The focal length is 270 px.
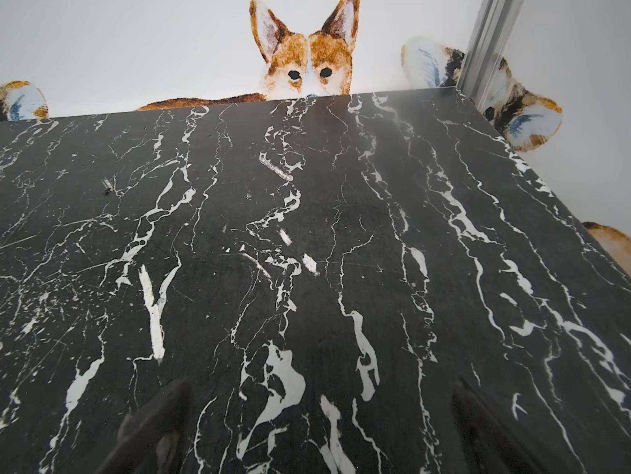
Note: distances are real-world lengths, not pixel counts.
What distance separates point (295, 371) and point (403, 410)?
65 millimetres

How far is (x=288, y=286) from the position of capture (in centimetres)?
19.9

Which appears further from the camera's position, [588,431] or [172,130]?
[172,130]

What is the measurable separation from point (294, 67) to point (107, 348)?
0.387m

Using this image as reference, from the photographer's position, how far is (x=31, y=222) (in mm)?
254

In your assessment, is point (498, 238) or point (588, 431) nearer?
point (588, 431)

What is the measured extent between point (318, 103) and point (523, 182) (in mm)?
263

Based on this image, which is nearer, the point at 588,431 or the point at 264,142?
the point at 588,431

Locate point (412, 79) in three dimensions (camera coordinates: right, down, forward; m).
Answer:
(0.152, -0.229, 0.414)

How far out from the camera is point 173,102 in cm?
41.4

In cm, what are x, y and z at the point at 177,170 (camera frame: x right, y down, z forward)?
(-14.9, -6.7, 29.2)

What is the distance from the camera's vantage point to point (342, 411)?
0.148 metres

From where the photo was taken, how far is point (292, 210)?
247mm

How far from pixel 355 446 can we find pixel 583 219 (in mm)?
318

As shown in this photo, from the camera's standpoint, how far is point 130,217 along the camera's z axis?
252 millimetres

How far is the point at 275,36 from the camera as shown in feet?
1.208

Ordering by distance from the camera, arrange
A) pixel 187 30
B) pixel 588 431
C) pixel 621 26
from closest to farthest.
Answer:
1. pixel 588 431
2. pixel 621 26
3. pixel 187 30

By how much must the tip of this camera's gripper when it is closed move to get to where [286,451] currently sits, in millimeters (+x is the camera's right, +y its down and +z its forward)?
(-18, 54, 44)

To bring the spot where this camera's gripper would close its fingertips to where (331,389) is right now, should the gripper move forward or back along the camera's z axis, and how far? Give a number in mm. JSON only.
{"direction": "forward", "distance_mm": 61}

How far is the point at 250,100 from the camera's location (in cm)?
41.8

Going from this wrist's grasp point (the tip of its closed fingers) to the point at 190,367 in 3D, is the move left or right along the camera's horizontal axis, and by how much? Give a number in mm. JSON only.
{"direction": "left", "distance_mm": 81}

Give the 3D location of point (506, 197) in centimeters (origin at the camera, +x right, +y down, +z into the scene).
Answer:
(17.8, -3.4, 24.4)

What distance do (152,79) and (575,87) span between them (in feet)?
1.737

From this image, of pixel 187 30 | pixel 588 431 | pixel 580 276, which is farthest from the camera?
pixel 187 30

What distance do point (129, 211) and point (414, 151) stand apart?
0.298 meters

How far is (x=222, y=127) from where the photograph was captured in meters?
0.342

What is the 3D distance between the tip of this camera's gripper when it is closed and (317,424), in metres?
0.067
